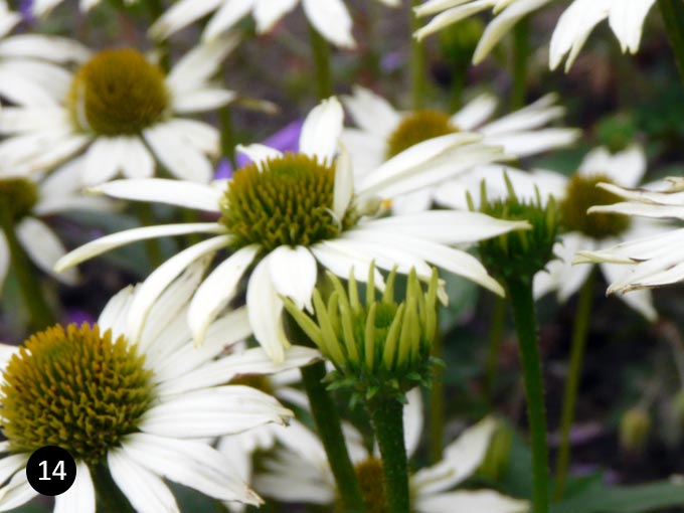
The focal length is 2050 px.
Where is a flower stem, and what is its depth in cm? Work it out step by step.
Pixel: (572, 381)
Edges: (557, 497), (590, 276)
Span in the image = √((590 − 557)² + (497 − 276)²) = 223 px
Actual span ≈ 6.4 cm
Distance = focal length × actual span ÷ span in the image = 2050 × 6.4 ÷ 223 = 58.8 cm
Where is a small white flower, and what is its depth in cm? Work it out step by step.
Pixel: (306, 225)
Edges: (54, 266), (524, 222)
Span in the image = √((524 − 54)² + (266 − 222)²) = 472 px
Actual span ≈ 9.7 cm
Distance = focal length × actual span ÷ span in the image = 2050 × 9.7 ÷ 472 = 42.1 cm
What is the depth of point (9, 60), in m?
0.616
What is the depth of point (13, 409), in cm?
41.2
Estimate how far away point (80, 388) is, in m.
0.409
